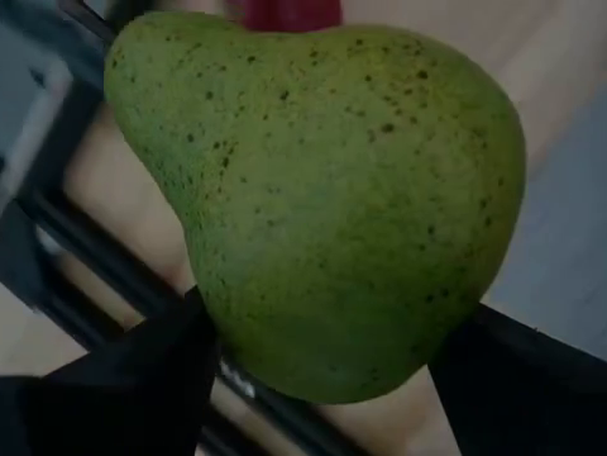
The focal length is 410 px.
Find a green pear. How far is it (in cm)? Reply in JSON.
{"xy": [323, 190], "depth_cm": 6.8}
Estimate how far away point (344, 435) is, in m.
0.278
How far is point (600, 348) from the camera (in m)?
0.228
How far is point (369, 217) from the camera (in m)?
0.067
